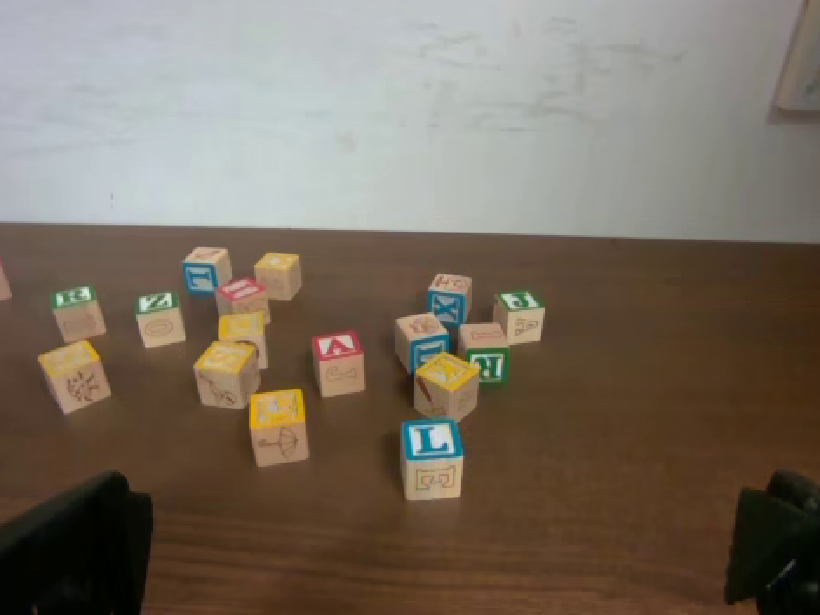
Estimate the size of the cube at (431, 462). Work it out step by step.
True size ≈ 4.2 cm
Edge pixels: (431, 420), (431, 499)
Size in the image = 499 − 420 = 79 px
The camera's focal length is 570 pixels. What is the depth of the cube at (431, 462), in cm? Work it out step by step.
Distance from the camera = focal length × true size / size in the image = 570 × 4.2 / 79 = 30.3 cm
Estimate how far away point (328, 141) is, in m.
0.584
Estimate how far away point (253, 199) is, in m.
0.620
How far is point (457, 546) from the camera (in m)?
0.281
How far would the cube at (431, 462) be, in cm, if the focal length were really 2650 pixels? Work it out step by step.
Distance from the camera = focal length × true size / size in the image = 2650 × 4.2 / 79 = 140.9 cm
